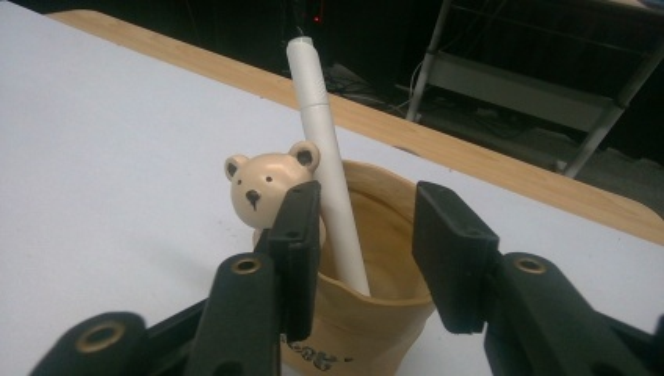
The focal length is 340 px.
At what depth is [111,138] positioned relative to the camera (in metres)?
0.262

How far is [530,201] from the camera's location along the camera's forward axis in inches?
11.04

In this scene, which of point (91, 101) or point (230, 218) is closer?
point (230, 218)

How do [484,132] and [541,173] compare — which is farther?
[484,132]

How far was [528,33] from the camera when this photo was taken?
1542 mm

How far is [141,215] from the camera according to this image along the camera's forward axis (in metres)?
0.210

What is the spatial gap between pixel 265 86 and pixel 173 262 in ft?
0.884

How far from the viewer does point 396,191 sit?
152 mm

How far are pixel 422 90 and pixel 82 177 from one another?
4.963 ft

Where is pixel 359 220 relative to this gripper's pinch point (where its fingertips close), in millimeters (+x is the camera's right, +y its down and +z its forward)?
(4, 7, 57)

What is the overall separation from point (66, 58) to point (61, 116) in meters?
0.119

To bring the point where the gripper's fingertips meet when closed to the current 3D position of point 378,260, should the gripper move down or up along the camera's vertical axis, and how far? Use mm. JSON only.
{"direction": "down", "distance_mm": 29}

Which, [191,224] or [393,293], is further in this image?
[191,224]

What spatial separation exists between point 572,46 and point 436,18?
2.042 ft

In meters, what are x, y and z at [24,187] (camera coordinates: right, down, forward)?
(-0.194, -0.001, 0.213)

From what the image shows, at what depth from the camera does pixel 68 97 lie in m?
0.296

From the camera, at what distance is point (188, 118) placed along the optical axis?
298 millimetres

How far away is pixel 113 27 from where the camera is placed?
47.3 cm

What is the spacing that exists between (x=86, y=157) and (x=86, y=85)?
0.385ft

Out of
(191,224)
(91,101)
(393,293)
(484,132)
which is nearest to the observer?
(393,293)

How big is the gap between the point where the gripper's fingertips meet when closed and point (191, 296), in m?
0.112

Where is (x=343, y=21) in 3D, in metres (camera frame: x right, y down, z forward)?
(0.059, -0.881, 1.772)

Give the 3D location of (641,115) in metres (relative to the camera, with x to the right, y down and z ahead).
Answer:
(1.494, -0.360, 1.633)

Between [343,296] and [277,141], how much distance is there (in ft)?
0.679

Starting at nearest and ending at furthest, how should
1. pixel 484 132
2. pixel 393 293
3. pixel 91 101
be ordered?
1. pixel 393 293
2. pixel 91 101
3. pixel 484 132

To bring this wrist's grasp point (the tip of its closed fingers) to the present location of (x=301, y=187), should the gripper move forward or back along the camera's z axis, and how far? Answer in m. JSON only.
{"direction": "back", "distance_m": 0.018}

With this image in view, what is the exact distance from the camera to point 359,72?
1839 mm
